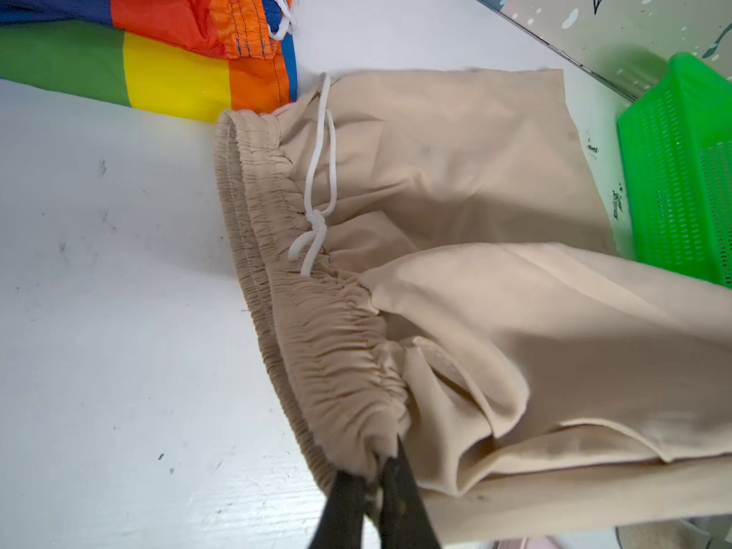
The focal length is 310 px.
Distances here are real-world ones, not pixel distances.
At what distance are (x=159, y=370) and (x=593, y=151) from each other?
62.6 centimetres

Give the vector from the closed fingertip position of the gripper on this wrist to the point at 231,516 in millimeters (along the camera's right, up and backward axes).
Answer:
(-96, -112, -129)

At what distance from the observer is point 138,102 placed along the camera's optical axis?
0.23m

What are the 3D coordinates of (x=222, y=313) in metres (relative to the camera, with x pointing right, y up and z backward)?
(-0.112, -0.028, -0.243)

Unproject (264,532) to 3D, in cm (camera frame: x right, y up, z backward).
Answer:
(-7.4, -17.6, -23.0)

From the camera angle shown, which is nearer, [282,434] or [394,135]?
[282,434]

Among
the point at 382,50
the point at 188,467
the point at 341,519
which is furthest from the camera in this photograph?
the point at 382,50

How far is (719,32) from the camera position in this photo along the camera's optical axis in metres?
0.49

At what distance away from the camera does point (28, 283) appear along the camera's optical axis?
0.20 metres

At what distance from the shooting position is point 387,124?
31.4 centimetres

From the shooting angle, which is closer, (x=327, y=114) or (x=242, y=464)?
(x=242, y=464)

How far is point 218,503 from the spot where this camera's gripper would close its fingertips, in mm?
194

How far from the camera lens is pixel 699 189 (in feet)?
1.31

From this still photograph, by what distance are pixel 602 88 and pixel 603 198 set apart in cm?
21.0

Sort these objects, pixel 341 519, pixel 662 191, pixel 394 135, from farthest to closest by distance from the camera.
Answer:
pixel 662 191
pixel 394 135
pixel 341 519

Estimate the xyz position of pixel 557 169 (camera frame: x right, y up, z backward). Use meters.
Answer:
(0.265, 0.137, -0.421)

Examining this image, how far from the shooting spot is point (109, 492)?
0.20 meters

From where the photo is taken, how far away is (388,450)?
8.1 centimetres

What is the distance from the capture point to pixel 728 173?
53.8 centimetres

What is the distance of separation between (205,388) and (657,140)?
2.168 feet

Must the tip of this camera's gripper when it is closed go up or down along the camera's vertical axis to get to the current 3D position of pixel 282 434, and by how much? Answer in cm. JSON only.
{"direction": "down", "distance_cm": 6.9}

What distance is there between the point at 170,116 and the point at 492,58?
413 mm

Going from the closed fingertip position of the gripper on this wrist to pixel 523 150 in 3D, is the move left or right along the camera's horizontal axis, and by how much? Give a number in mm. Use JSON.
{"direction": "right", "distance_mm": 205}

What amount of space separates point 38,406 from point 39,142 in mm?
165

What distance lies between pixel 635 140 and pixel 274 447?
657 mm

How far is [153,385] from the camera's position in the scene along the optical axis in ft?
0.72

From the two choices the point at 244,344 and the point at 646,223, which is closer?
the point at 244,344
